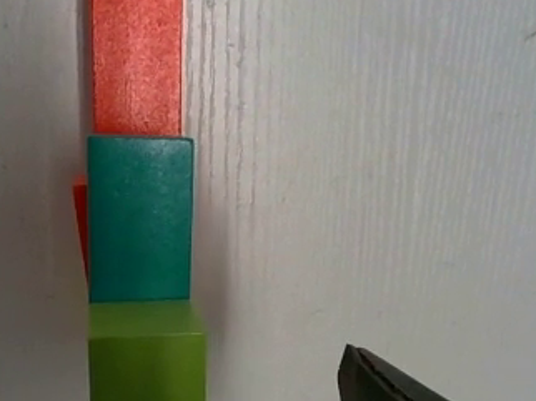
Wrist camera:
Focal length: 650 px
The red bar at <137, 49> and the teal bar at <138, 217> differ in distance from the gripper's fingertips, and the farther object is the red bar.
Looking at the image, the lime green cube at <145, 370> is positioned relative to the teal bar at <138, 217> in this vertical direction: down.
